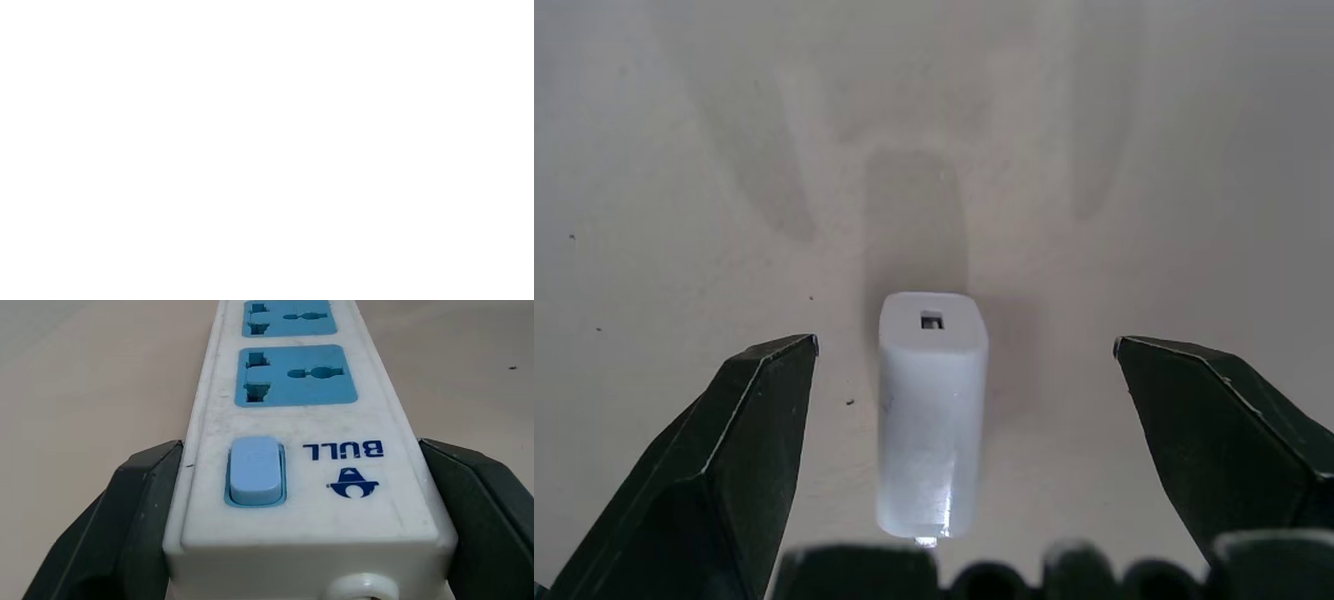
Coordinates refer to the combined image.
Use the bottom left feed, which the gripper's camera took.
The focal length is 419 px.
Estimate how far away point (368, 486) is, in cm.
8.6
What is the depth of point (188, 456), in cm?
9.8
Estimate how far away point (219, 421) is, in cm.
10.7
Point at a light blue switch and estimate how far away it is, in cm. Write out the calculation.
Position in the image: (254, 471)
Edge pixels: (227, 471), (284, 471)
Size in the image = 284 - 227 = 57 px
Actual size ≈ 1.2 cm
Distance = focal length * actual size / size in the image = 419 * 1.2 / 57 = 8.8 cm
